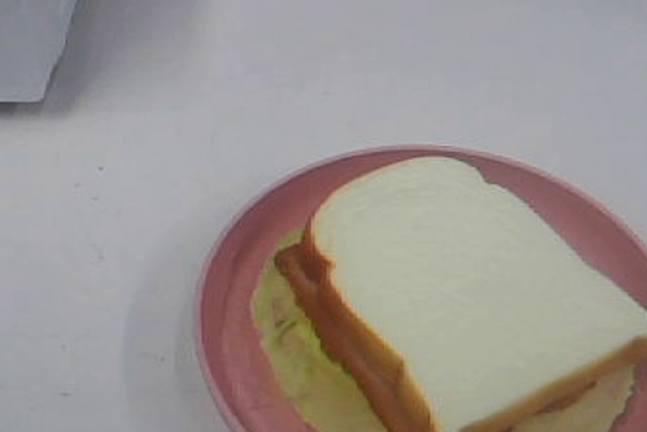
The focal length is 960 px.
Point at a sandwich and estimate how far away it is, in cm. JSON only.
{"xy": [473, 329], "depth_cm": 37.5}
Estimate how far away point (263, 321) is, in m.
0.418
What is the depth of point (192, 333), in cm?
44.2
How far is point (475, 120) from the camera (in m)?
0.538
